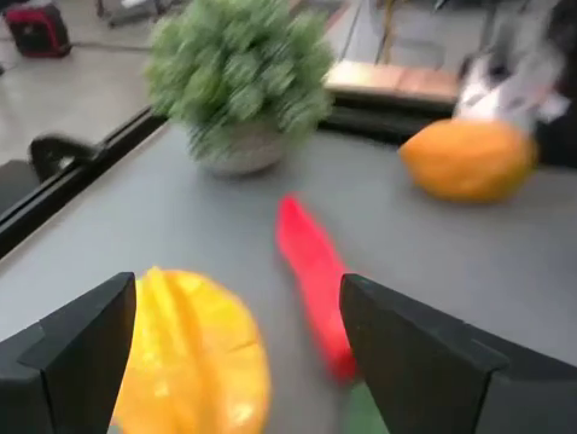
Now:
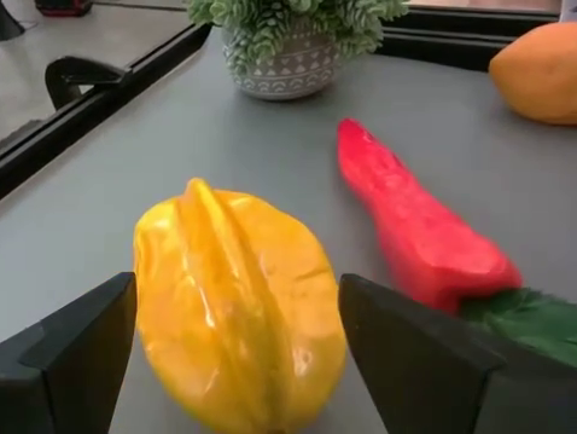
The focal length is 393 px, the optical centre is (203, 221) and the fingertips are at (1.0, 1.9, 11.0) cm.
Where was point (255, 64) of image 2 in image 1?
[210, 150]
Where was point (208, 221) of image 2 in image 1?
[161, 311]
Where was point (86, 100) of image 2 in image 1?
[65, 176]
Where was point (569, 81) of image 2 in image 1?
[456, 171]
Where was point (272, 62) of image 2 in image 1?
[225, 147]
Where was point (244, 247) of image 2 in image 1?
[188, 331]
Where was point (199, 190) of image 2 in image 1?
[156, 280]
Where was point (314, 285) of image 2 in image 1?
[243, 356]
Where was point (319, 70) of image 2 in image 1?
[266, 152]
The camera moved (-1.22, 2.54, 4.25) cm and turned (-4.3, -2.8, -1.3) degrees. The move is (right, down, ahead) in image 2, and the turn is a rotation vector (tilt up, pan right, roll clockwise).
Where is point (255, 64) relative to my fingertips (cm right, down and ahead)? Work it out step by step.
Match in image 1: (210, 150)
Lens distortion: small
Corrected for the turn = (210, 150) rotated by (4.3, 2.8, 1.3) degrees = (232, 119)
Disparity in y = 119 - 64 = 55 px
Pixels from centre = 119 - 221 = -102 px
Depth = (focal length * move down - pixels from centre * move ahead) / disparity = (393 * 2.54 - (-102) * 4.25) / 55 = (998.22 - (-433.5)) / 55 = 1431.72 / 55 = 26.0 cm
Right of the camera = (x - centre x) * depth / focal length = (255 - 203) * 26.0 / 393 = 3.4 cm
Down from the camera = (y - centre y) * depth / focal length = (64 - 221) * 26.0 / 393 = -10.4 cm
From the fingertips = (right, down, depth) - fingertips = (3.4, -10.4, 26.0) - (1.0, 1.9, 11.0) = (2.4, -12.3, 15.0) cm
Between the fingers? no
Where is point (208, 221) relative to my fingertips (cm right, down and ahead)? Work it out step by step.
Match in image 1: (161, 311)
Lens distortion: small
Corrected for the turn = (161, 311) rotated by (4.3, 2.8, 1.3) degrees = (179, 279)
Disparity in y = 279 - 221 = 58 px
Pixels from centre = 279 - 221 = 58 px
Depth = (focal length * move down - pixels from centre * move ahead) / disparity = (393 * 2.54 - 58 * 4.25) / 58 = (998.22 - 246.5) / 58 = 751.72 / 58 = 13.0 cm
Right of the camera = (x - centre x) * depth / focal length = (208 - 203) * 13.0 / 393 = 0.2 cm
Down from the camera = (y - centre y) * depth / focal length = (221 - 221) * 13.0 / 393 = 0.0 cm
From the fingertips = (right, down, depth) - fingertips = (0.2, 0.0, 13.0) - (1.0, 1.9, 11.0) = (-0.8, -1.9, 2.0) cm
Between the fingers? no
